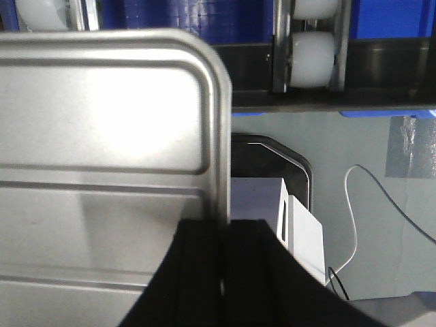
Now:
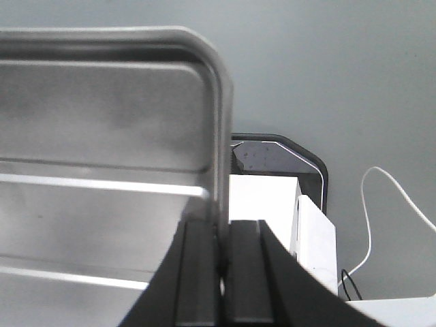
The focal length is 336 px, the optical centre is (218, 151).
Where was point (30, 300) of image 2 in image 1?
out of view
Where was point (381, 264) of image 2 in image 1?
[367, 261]
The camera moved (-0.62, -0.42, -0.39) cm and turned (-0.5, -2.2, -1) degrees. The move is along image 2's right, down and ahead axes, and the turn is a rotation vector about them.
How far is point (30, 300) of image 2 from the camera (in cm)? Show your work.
Same point in image 1: out of view, so can't triangulate
Depth ≈ 16.8 cm
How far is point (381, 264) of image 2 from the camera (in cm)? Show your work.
Same point in image 1: (367, 261)
Lens distortion: small
Corrected for the turn = (367, 261) rotated by (0.5, 2.2, 1) degrees = (380, 262)
Shift in y = 262 − 264 = -2 px, too small to triangulate
Depth ≈ 95.7 cm
